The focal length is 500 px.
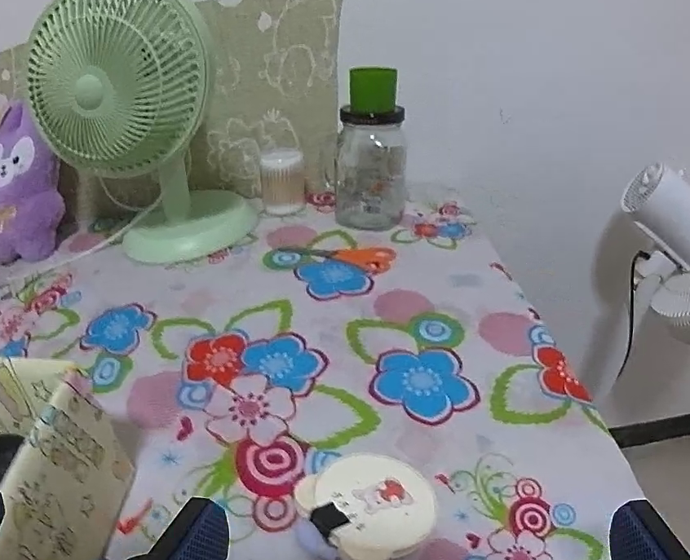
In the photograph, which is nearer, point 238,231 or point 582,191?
point 238,231

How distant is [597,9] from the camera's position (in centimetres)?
58.0

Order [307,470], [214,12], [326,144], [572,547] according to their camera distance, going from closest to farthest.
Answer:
[572,547]
[307,470]
[214,12]
[326,144]

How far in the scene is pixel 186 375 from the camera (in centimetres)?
38.2

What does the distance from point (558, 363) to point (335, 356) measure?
7.15 inches

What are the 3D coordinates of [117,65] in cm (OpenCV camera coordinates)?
(-20.8, -19.8, 39.1)

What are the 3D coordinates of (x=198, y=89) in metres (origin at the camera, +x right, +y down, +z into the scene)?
(-0.138, -0.179, 0.431)

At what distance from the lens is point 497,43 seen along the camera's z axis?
0.61m

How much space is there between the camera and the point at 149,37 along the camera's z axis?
38.5 centimetres

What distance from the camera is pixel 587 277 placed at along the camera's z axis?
822mm

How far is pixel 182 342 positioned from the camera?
41.9cm

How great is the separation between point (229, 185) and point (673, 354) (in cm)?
97.6

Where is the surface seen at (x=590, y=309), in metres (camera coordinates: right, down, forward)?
(0.455, 0.044, 0.860)

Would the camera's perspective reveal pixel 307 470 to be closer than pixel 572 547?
No

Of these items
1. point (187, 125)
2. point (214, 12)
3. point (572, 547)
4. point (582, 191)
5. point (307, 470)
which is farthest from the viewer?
point (582, 191)

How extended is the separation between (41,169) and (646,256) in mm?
839

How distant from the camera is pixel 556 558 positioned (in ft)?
0.76

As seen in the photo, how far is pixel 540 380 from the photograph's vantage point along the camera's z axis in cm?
36.3

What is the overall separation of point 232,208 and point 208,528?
21.45 inches

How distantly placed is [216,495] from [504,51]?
63.4cm

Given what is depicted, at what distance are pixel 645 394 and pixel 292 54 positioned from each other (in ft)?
3.41

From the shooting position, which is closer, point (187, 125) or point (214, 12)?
point (187, 125)

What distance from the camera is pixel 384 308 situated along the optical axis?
1.472 feet
